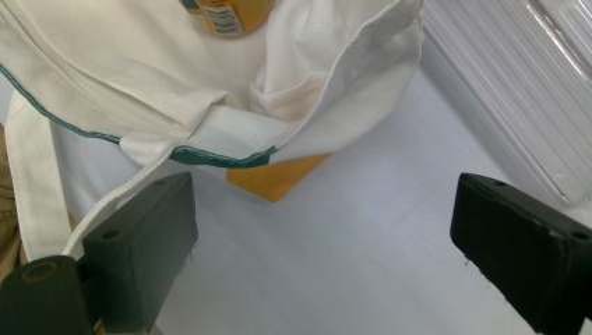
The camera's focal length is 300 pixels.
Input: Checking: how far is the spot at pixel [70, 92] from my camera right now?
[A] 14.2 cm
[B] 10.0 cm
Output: A
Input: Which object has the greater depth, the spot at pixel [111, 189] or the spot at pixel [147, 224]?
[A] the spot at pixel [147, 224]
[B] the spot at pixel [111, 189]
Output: B
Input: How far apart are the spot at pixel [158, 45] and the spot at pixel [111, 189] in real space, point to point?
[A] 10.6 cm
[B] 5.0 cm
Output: A
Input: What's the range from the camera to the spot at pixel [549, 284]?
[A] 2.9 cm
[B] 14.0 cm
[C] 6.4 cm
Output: C
